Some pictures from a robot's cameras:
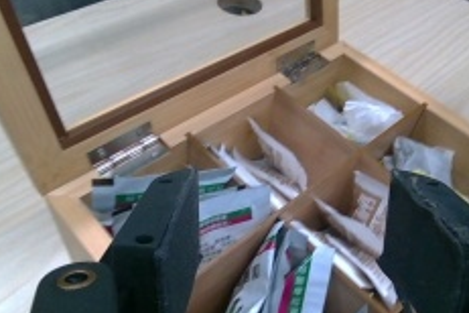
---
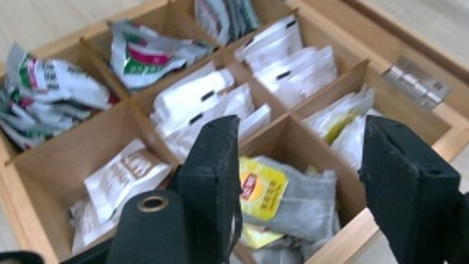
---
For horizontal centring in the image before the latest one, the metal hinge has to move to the right.
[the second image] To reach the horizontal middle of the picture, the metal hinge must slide left.
